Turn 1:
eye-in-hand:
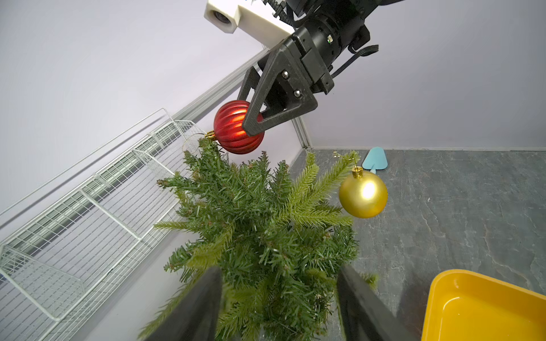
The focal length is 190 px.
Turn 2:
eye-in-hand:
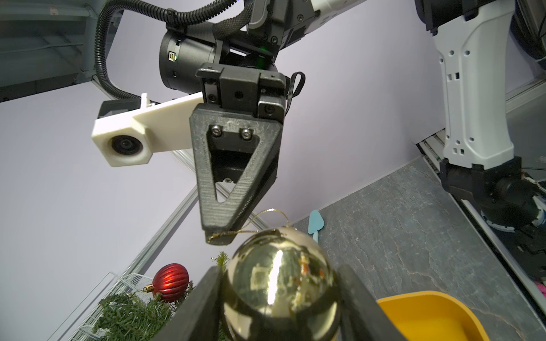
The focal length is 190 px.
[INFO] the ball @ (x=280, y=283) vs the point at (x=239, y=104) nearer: The ball @ (x=280, y=283).
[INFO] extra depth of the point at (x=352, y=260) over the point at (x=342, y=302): 43.5 centimetres.
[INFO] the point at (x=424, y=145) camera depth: 59.3 centimetres.
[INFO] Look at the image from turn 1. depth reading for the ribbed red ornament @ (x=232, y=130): 19.1 centimetres.
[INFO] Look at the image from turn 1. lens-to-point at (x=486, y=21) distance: 39.9 centimetres.
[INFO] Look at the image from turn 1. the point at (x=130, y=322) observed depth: 44.8 centimetres.
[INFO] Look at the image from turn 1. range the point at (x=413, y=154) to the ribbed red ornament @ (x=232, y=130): 62.3 centimetres.
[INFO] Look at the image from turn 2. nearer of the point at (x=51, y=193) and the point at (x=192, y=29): The point at (x=192, y=29).
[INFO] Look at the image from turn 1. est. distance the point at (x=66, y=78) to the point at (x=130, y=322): 50.1 centimetres.
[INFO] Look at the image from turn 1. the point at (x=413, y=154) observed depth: 59.6 centimetres.
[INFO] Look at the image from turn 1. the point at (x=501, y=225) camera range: 37.8 centimetres.
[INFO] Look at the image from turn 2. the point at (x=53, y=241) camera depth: 47.7 centimetres.
